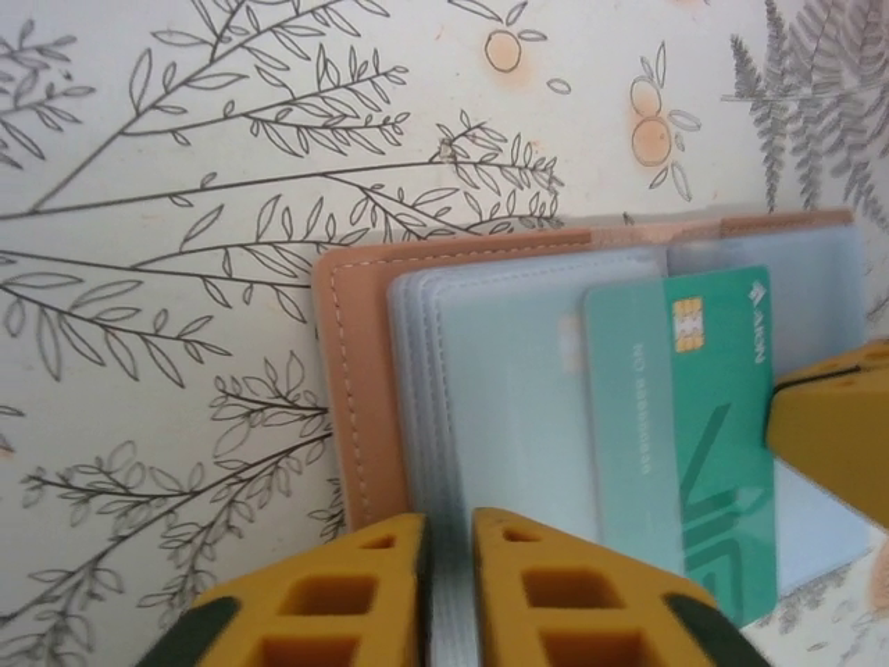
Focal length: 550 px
Q: Test item: indicate whether the teal credit card @ (681, 346) is located left or right of the gripper.
[a] left
[b] right
A: b
Q: How far up or down in the gripper frame must the TCP shift to be aligned with the teal credit card @ (681, 346)?
[a] down: 2.0 centimeters
[b] up: 2.0 centimeters
A: b
Q: How far should the end effector advance along its axis to be level with the teal credit card @ (681, 346)?
[a] 1.6 centimeters
[b] 3.3 centimeters
A: b
